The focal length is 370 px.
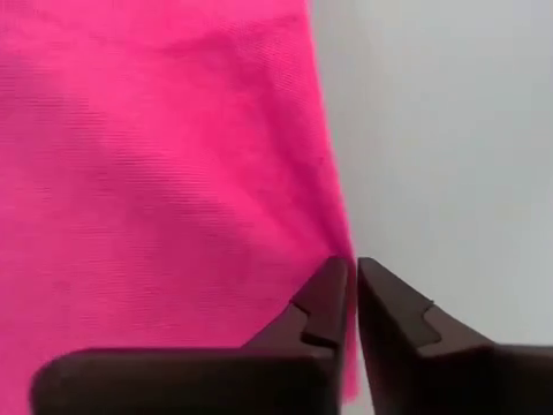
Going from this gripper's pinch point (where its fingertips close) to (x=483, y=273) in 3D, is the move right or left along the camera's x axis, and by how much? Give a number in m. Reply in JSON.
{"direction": "right", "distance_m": 0.059}

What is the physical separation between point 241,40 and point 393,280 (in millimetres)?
94

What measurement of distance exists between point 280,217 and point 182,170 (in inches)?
1.37

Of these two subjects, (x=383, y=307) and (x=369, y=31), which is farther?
(x=369, y=31)

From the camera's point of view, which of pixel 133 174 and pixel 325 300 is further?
pixel 133 174

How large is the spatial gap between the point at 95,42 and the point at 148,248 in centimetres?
6.7

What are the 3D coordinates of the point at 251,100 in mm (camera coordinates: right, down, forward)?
(-8, -36, 128)

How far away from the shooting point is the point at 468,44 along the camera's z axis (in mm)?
148

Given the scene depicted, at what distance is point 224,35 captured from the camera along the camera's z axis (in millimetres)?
128

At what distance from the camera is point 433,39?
14.4 centimetres

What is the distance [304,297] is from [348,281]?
1.8 centimetres

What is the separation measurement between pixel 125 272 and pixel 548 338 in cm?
16.4

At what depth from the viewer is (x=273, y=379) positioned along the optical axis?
0.110 feet

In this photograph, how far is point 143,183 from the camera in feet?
0.393

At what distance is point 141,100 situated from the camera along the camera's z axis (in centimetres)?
12.3

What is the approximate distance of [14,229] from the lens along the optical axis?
11.6cm

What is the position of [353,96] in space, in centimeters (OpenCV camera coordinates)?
(2.8, -4.1, 13.4)

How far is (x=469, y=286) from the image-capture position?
0.136 m

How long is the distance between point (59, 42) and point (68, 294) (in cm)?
7.7

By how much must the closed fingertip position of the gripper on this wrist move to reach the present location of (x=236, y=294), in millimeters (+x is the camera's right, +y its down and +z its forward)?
(-34, 9, 14)

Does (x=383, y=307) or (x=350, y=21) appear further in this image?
(x=350, y=21)

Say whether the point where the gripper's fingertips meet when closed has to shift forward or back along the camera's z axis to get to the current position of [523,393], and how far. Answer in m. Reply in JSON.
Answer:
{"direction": "back", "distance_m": 0.076}

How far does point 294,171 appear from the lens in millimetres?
128

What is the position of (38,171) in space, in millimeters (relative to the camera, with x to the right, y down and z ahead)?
(-71, -11, 118)

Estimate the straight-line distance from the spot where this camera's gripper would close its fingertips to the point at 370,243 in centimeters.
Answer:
2.6
